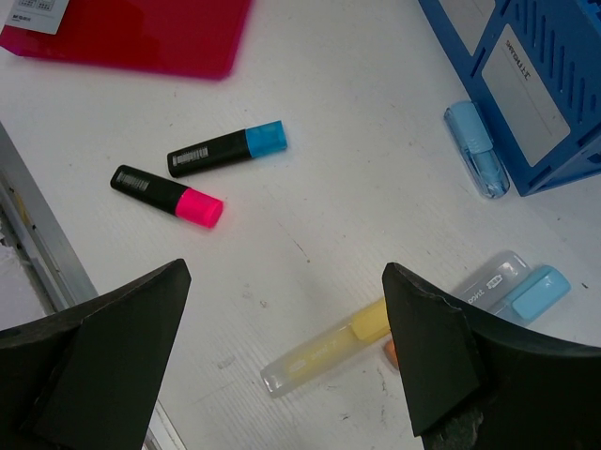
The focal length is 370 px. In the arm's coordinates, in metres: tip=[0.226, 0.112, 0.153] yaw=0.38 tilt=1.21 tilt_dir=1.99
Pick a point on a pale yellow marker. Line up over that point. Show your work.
Pale yellow marker: pixel (329, 356)
Spot straight below the gripper: (310, 309)
Error right in the image ≈ 0.015 m
Error up in the image ≈ -0.034 m
Image right, in the arm's axes = (cos(yaw), sin(yaw)) = (cos(0.38), sin(0.38)) = (0.929, 0.371)
Image up, in the arm's axes = (-sin(yaw), cos(yaw)) = (-0.371, 0.929)
Move = error right × image right + error up × image up = 0.015 × (0.929, 0.371) + (-0.034) × (-0.371, 0.929) = (0.027, -0.026) m
Goal = tip + move = (0.226, 0.112) + (0.027, -0.026) = (0.253, 0.086) m
Distance to move = √(0.027² + (-0.026)²) = 0.037 m
Lined up before moving (within 0.02 m)? 0.037 ≥ 0.02, so no
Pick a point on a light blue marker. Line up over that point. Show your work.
Light blue marker: pixel (541, 294)
Spot straight below the gripper: (310, 309)
Error right in the image ≈ 0.160 m
Error up in the image ≈ 0.007 m
Image right, in the arm's axes = (cos(yaw), sin(yaw)) = (cos(0.38), sin(0.38)) = (0.929, 0.371)
Image up, in the arm's axes = (-sin(yaw), cos(yaw)) = (-0.371, 0.929)
Move = error right × image right + error up × image up = 0.160 × (0.929, 0.371) + 0.007 × (-0.371, 0.929) = (0.146, 0.066) m
Goal = tip + move = (0.226, 0.112) + (0.146, 0.066) = (0.372, 0.178) m
Distance to move = √(0.146² + 0.066²) = 0.160 m
Lined up before moving (within 0.02 m)? 0.160 ≥ 0.02, so no
